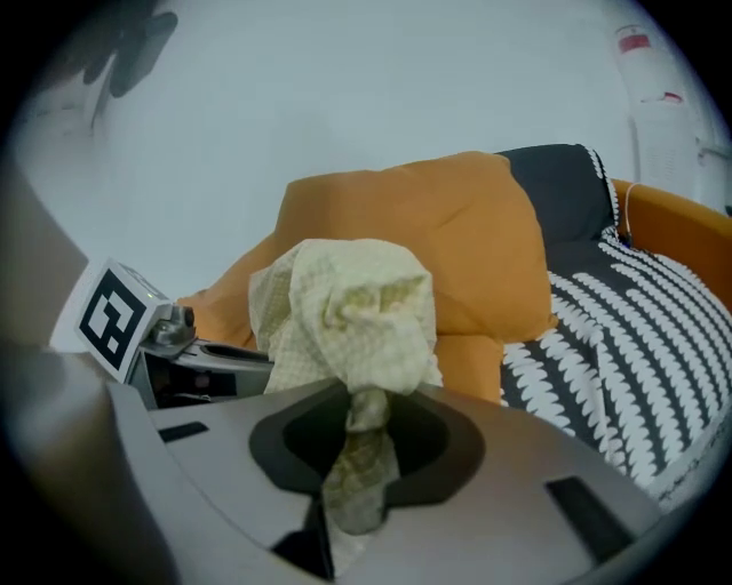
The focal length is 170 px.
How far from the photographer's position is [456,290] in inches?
7.19

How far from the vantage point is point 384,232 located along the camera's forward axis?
0.218 m

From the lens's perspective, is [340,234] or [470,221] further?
[340,234]

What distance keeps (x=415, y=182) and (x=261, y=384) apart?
0.318 metres

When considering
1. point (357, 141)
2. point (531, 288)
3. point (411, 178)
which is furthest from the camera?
point (357, 141)

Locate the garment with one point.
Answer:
(342, 309)

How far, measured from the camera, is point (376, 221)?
0.753 feet

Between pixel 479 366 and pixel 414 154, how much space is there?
19.01 inches

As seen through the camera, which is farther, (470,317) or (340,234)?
(340,234)

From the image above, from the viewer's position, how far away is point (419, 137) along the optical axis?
1.123ft

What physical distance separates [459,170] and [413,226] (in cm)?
14.4

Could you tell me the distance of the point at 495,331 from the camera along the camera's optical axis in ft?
0.595

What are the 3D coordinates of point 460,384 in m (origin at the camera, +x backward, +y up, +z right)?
(-0.144, -0.089, 0.088)

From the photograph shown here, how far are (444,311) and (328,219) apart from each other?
212 millimetres

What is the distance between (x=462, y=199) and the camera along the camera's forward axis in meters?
0.206

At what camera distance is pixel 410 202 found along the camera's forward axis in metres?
0.227

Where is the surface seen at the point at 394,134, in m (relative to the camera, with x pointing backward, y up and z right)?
(-0.346, 0.404, 0.062)

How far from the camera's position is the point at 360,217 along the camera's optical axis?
9.43 inches
